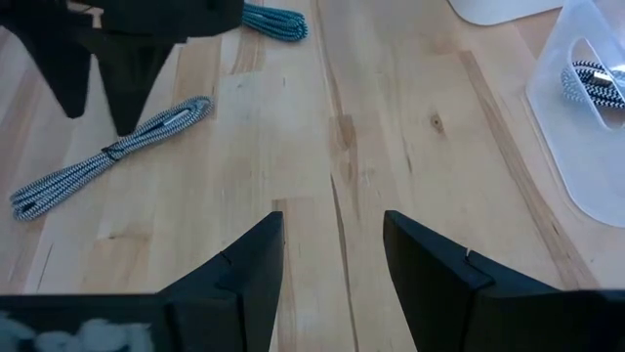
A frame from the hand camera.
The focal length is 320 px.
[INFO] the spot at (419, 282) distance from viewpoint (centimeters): 8.5
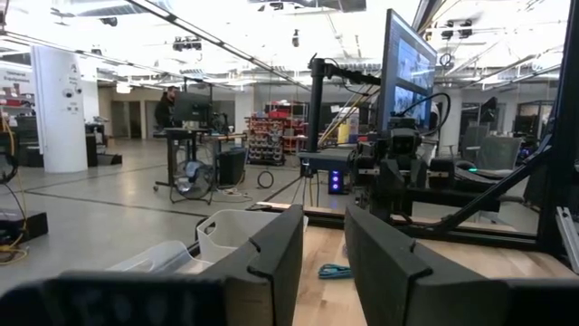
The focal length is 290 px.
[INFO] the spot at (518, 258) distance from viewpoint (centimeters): 58.5
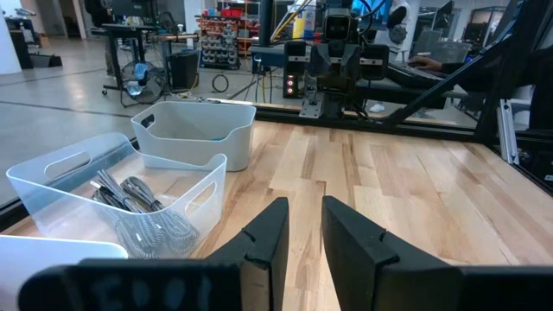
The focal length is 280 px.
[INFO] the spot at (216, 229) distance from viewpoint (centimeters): 33.0
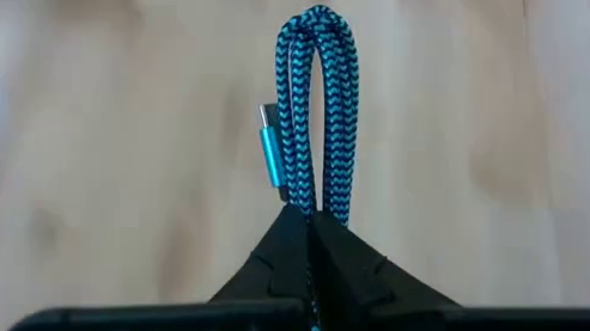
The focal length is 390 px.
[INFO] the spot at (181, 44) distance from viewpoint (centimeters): 21.2
